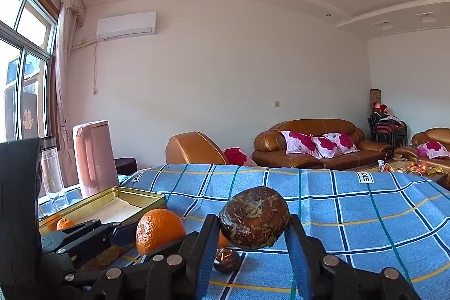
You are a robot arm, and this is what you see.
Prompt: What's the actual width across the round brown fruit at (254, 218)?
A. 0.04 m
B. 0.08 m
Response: A. 0.04 m

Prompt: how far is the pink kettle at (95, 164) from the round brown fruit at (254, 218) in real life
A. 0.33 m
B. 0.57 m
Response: B. 0.57 m

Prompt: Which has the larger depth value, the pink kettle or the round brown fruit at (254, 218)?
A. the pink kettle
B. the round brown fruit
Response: A. the pink kettle

